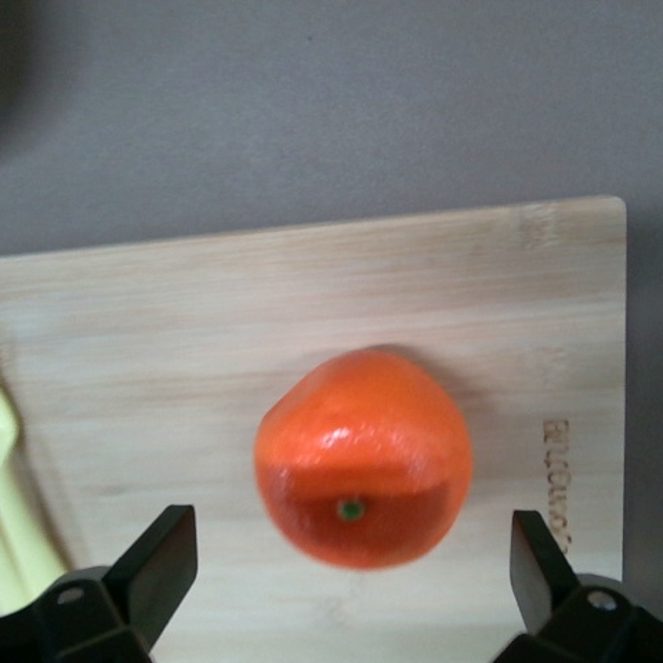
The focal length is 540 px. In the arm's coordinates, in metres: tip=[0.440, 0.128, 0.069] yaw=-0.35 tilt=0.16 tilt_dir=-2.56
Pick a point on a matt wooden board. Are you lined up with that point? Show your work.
Matt wooden board: at (220, 346)
Going straight down, the gripper lands at: (358, 527)
Offset right in the picture: about -0.064 m
Offset up in the picture: about 0.046 m
Picture right, in the arm's axes = (cos(yaw), sin(yaw)) = (cos(-0.35), sin(-0.35)) = (0.939, -0.343)
Picture up, in the arm's axes = (-sin(yaw), cos(yaw)) = (0.343, 0.939)
Move = offset right * picture right + offset up * picture up = -0.064 * (0.939, -0.343) + 0.046 * (0.343, 0.939) = (-0.044, 0.065) m
Goal = tip + move = (0.440, 0.128) + (-0.044, 0.065) = (0.396, 0.193) m
Length of the move = sqrt((-0.044)^2 + 0.065^2) = 0.078 m
Lined up (within 0.02 m)? 0.078 >= 0.02, so no
